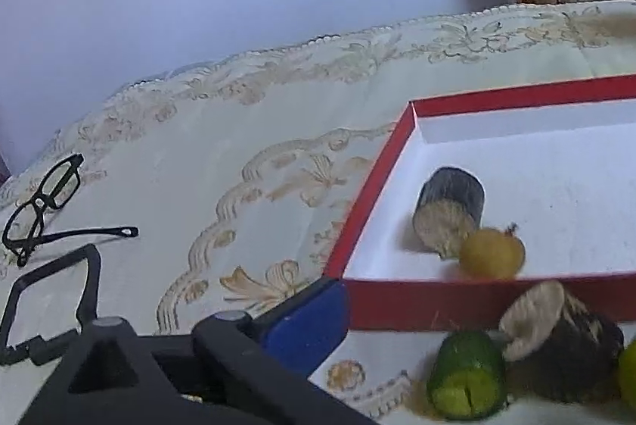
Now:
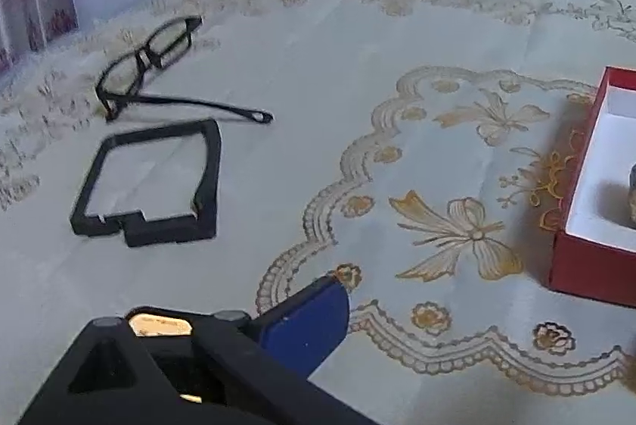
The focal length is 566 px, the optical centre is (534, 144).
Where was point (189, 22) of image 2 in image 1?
[72, 160]
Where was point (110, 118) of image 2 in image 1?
[21, 263]
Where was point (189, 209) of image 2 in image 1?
[74, 324]
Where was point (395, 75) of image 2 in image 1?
[243, 163]
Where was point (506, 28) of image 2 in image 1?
[346, 87]
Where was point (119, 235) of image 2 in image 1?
[28, 359]
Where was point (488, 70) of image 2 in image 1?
[323, 133]
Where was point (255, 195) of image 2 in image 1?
[123, 301]
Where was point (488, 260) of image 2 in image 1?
hidden
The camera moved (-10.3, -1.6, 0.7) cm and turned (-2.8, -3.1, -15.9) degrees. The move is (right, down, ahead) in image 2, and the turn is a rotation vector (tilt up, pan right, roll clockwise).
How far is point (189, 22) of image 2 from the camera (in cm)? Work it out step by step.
In image 1: (72, 160)
Lens distortion: too large to triangulate
Depth by eye ≈ 42.4 cm
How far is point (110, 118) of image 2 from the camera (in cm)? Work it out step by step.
In image 1: (21, 263)
Lens distortion: too large to triangulate
Depth by eye ≈ 32.7 cm
